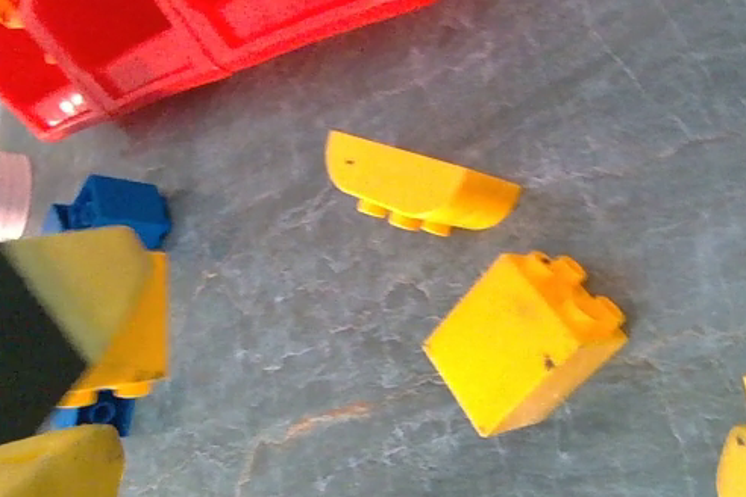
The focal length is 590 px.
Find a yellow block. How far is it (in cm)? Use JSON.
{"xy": [526, 335], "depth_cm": 15.0}
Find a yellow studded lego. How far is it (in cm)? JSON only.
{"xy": [429, 194], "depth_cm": 17.6}
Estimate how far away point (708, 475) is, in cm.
14.8
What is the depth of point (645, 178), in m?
0.167
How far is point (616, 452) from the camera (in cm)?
16.4
